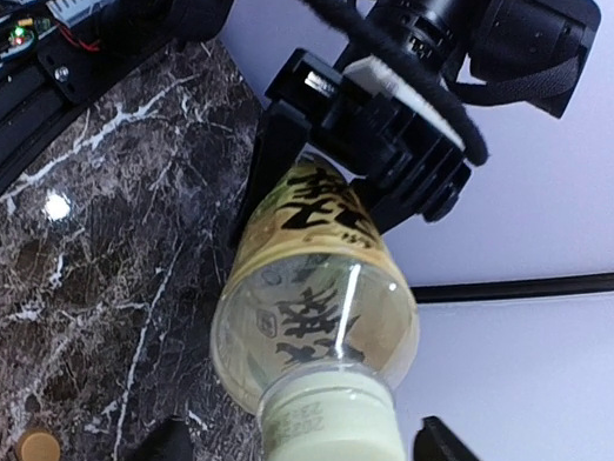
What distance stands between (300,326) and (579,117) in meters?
0.582

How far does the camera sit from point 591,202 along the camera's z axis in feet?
1.896

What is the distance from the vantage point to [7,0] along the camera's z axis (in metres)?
0.261

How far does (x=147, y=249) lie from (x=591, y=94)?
0.604m

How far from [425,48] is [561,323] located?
2.411 feet

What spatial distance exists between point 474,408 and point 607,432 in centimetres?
26.3

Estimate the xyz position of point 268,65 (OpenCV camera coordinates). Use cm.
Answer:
(-5.9, -25.5, 58.7)

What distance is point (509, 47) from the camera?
170 millimetres

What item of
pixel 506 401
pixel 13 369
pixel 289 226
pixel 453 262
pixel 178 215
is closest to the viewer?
pixel 289 226

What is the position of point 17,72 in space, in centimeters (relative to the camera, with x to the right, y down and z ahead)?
(-26.1, -14.3, 27.9)

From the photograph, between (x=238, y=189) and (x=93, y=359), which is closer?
(x=93, y=359)

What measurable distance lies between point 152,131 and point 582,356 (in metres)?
0.809

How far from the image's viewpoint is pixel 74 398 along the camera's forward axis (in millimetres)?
304

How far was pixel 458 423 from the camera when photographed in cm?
66.3

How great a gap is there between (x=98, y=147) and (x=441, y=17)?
326 mm

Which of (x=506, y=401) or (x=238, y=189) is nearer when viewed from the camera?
(x=238, y=189)

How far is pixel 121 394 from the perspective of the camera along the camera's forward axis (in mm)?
347

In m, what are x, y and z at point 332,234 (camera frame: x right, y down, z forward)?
(0.007, 0.001, 0.111)

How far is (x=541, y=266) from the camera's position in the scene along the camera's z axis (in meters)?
0.728

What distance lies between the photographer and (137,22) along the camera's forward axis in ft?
1.006

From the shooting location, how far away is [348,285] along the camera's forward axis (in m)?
0.099

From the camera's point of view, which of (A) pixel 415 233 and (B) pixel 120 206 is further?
(A) pixel 415 233

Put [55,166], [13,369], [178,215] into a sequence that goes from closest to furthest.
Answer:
[13,369] → [55,166] → [178,215]
